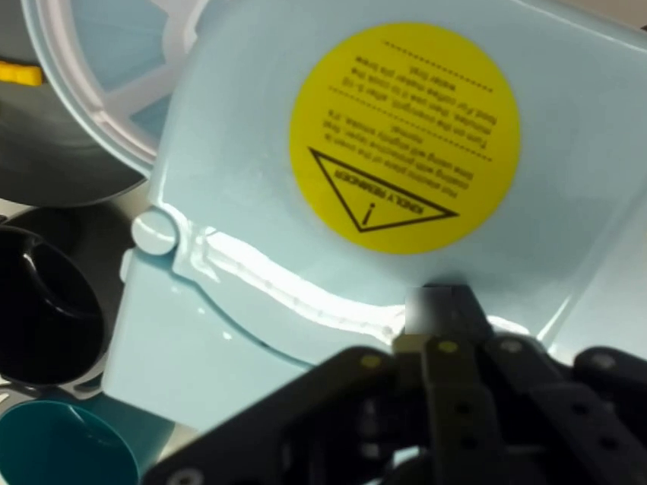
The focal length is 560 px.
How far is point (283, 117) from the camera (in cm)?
15.8
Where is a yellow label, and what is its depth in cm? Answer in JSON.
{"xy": [405, 138], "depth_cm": 15.6}
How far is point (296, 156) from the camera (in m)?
0.162
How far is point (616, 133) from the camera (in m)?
0.152
